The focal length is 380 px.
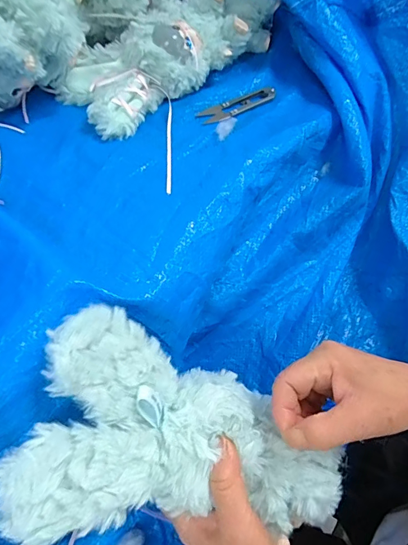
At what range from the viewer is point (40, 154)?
38.0cm

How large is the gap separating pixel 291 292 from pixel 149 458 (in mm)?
256

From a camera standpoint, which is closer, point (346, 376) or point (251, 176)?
point (346, 376)

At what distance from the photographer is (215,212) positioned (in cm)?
34.0

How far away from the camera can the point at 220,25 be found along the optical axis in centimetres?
44.7

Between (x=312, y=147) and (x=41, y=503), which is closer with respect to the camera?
(x=41, y=503)

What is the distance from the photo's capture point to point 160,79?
1.356 ft

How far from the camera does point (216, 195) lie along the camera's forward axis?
1.134 ft

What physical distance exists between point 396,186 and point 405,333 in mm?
186

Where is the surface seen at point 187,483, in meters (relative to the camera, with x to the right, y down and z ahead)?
(-0.010, 0.135, 0.251)

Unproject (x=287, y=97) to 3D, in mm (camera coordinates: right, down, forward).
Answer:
(101, -210, 449)

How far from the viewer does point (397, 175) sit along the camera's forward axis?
1.567 feet

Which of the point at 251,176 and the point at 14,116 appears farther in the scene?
the point at 14,116

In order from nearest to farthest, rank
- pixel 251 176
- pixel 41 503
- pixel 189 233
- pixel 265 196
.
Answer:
pixel 41 503, pixel 189 233, pixel 251 176, pixel 265 196

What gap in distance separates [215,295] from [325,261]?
14.1cm

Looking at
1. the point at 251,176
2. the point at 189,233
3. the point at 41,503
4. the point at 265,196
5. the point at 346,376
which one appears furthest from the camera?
the point at 265,196

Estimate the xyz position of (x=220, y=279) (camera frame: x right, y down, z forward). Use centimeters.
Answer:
(1.8, 0.7, 40.7)

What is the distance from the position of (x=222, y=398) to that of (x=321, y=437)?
0.070 m

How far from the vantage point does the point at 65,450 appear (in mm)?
231

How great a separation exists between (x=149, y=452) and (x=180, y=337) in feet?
0.330

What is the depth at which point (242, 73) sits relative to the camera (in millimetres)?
471

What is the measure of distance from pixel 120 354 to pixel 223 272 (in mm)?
184

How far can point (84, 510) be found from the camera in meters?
0.229
